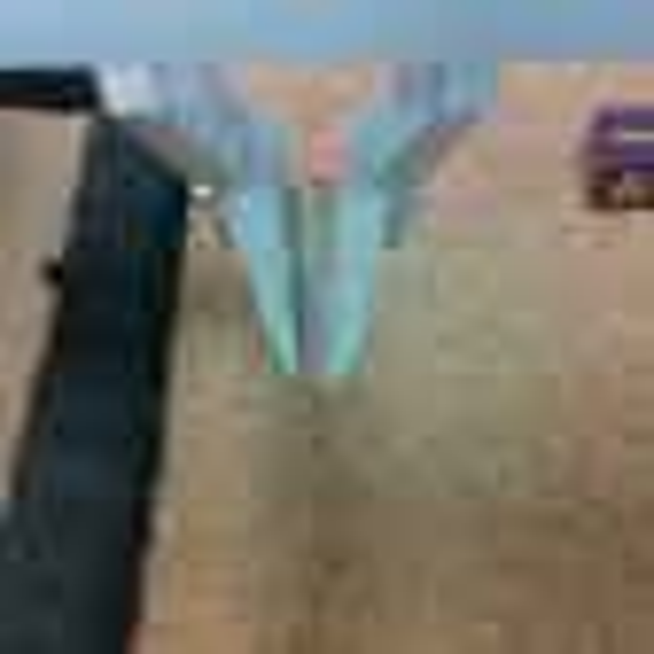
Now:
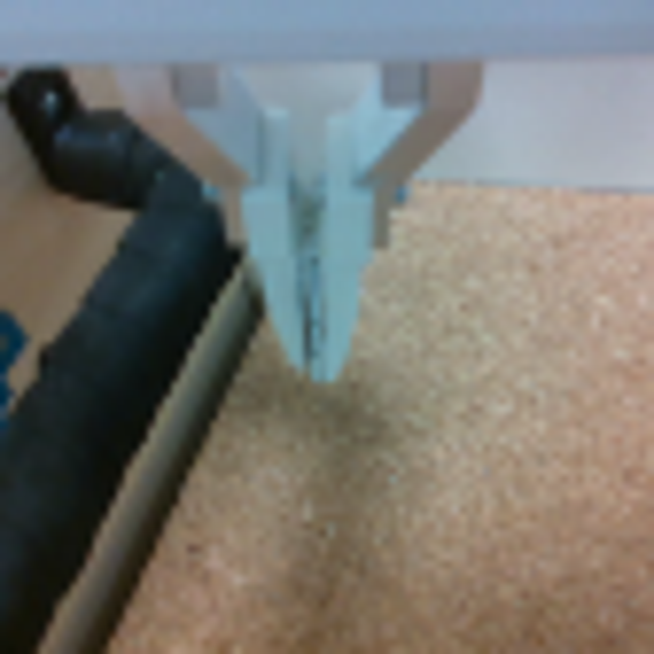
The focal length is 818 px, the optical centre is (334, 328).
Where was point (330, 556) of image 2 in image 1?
out of view
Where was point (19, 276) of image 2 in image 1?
out of view
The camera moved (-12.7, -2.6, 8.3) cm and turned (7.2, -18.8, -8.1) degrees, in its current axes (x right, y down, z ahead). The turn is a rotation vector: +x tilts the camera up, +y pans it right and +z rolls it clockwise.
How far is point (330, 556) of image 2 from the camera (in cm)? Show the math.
Match in image 1: out of view, so can't triangulate
Depth ≈ 31.6 cm
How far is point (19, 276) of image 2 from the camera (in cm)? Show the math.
Match in image 1: out of view, so can't triangulate
Depth ≈ 26.4 cm
